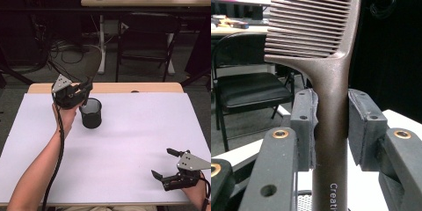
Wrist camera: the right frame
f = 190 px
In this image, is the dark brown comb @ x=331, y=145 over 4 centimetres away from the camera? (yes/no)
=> yes
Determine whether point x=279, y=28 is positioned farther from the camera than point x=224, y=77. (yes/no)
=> no
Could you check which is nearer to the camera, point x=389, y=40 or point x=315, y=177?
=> point x=315, y=177
